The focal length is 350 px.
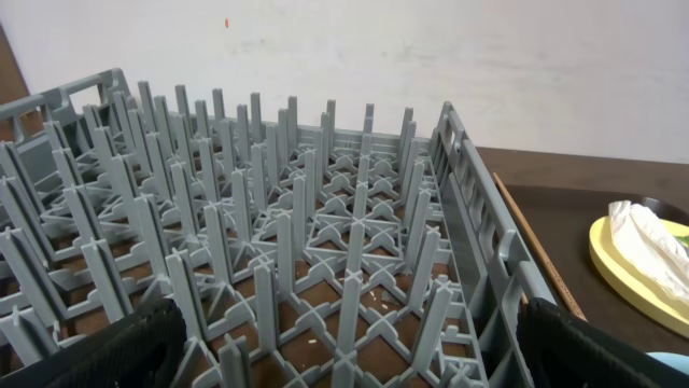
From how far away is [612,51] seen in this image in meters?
0.528

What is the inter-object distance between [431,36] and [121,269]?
499 millimetres

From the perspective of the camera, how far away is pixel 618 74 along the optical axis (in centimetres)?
54.4

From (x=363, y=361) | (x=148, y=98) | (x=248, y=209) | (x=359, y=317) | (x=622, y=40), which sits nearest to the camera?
(x=363, y=361)

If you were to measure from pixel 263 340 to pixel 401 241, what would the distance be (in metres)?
0.169

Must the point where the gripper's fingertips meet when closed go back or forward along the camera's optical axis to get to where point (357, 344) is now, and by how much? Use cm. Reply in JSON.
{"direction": "forward", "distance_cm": 16.1}

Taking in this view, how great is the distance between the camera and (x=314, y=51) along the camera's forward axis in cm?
54.4

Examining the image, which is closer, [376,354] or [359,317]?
[376,354]

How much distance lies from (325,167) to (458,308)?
25.1 centimetres

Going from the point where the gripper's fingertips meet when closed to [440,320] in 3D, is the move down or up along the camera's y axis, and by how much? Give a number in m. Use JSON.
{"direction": "down", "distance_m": 0.043}

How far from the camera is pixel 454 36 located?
20.73 inches

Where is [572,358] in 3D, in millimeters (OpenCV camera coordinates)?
(48, 35, 74)

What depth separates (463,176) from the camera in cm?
36.1

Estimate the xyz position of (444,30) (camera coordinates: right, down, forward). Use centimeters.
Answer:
(14.5, -24.6, 52.3)

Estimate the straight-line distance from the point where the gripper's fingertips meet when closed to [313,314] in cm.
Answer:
18.0

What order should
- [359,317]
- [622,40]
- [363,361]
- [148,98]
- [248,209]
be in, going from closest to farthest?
[363,361]
[359,317]
[248,209]
[148,98]
[622,40]

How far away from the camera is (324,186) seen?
429 millimetres

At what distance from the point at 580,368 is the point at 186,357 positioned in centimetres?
24.0

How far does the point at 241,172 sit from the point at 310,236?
0.096m

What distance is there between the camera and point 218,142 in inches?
20.47

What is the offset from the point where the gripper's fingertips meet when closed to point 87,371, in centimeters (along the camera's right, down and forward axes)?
(-4.5, -0.2, -3.3)

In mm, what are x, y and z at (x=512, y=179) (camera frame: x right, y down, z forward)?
(246, -23, 518)

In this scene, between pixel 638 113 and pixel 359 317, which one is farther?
pixel 638 113

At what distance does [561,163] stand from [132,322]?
0.647 m

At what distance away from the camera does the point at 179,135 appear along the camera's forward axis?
455 mm

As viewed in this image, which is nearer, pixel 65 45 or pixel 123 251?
pixel 123 251

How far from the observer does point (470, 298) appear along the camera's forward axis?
0.918 ft
